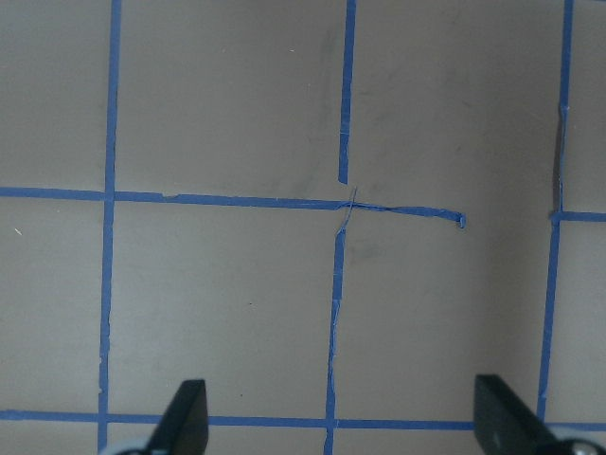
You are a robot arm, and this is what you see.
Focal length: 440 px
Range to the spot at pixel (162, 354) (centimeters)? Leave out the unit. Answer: 47.1
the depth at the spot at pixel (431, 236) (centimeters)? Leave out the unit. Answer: 47.8
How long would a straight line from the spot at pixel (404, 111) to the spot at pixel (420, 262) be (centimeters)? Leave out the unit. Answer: 16.3
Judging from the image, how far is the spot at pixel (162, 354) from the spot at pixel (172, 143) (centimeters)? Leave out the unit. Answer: 22.4
